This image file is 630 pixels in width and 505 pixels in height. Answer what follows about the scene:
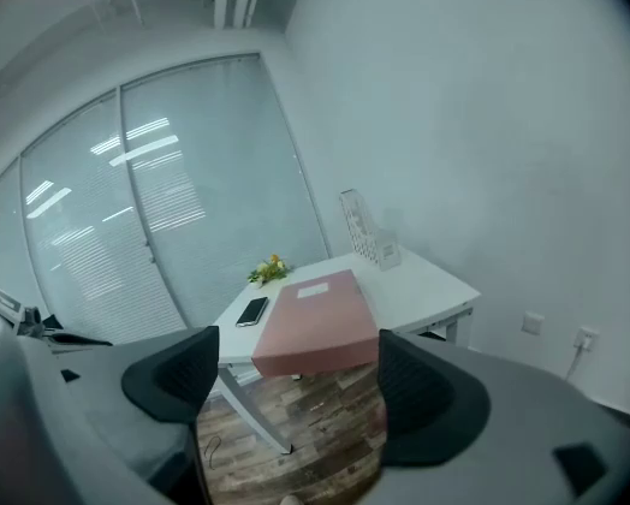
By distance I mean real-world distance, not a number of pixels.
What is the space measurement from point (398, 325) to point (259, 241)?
37.32 inches

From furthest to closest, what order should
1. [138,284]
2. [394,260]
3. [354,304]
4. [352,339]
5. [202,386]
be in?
[138,284], [394,260], [354,304], [352,339], [202,386]

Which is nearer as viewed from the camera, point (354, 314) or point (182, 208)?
point (354, 314)

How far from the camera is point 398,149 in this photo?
786 mm

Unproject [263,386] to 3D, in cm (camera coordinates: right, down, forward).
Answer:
(-33.4, 94.9, 109.9)

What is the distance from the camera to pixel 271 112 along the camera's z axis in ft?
3.475

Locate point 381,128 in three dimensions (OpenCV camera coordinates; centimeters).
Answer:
(36.5, -64.1, 80.7)

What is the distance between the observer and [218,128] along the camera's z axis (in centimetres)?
92.9

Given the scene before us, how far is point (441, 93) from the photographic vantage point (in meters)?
0.480

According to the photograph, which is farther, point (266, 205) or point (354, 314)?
point (266, 205)

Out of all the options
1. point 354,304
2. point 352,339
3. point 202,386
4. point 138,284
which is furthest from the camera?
point 138,284

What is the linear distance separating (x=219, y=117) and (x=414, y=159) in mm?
1214

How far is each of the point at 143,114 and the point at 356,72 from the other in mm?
1404

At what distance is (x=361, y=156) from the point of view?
102.3cm

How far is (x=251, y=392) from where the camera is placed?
1063 mm

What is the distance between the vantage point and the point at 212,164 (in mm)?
947

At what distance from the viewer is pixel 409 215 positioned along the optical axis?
89.5cm

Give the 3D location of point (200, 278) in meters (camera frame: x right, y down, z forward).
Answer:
(-0.700, 0.171, 0.987)

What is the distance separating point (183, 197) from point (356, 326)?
113.8 cm

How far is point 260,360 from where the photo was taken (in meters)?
0.322

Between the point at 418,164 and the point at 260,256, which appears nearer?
the point at 418,164

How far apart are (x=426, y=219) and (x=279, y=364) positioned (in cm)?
86.5

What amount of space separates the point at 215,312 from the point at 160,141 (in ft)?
3.855
